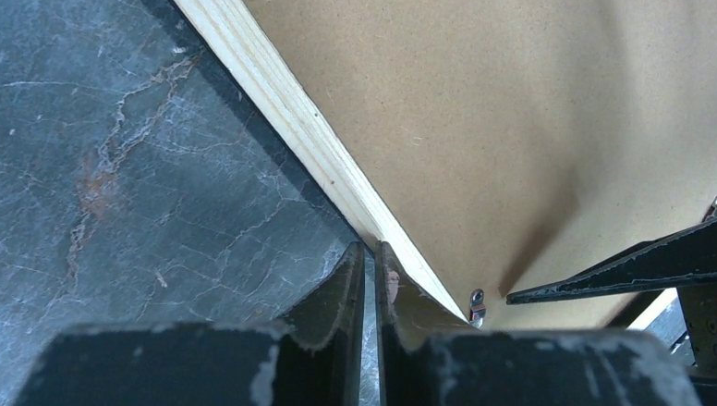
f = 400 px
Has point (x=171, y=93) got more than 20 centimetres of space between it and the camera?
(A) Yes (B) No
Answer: B
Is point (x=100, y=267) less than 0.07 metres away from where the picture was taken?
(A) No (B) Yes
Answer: A
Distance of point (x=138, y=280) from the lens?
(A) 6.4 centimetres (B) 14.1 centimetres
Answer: B
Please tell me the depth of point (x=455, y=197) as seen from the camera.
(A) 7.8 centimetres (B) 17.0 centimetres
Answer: B
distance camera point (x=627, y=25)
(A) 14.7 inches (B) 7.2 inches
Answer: B
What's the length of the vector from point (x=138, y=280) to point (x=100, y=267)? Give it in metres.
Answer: 0.012 metres
